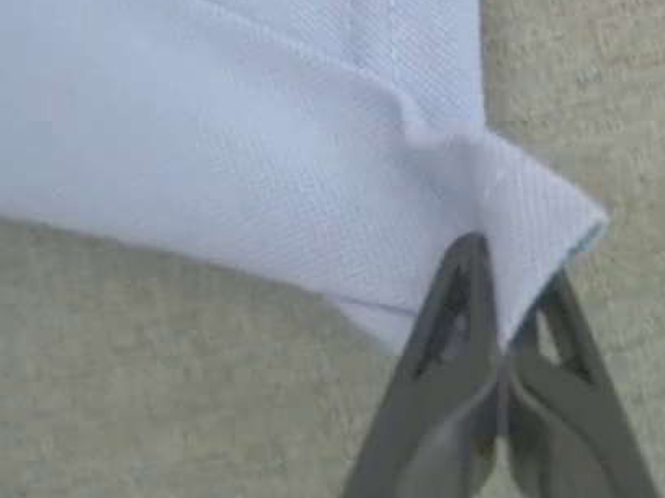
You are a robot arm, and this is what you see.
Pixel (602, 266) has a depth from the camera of 12.8 cm.
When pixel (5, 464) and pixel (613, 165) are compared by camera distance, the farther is pixel (5, 464).
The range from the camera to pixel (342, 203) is 12.4 cm.
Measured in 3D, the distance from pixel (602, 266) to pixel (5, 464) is 10.9 cm.
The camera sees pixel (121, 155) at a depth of 13.5 cm.
